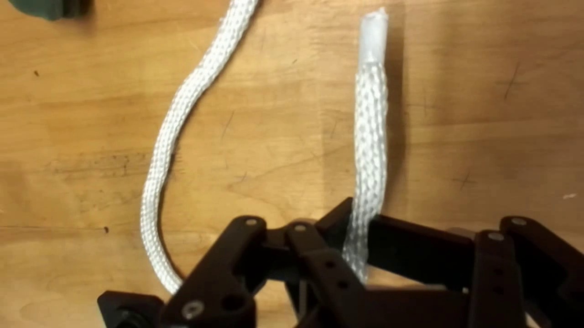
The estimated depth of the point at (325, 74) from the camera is 20.6 cm.
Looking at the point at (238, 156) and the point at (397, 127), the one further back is the point at (238, 156).
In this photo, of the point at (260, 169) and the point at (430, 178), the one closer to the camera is the point at (430, 178).
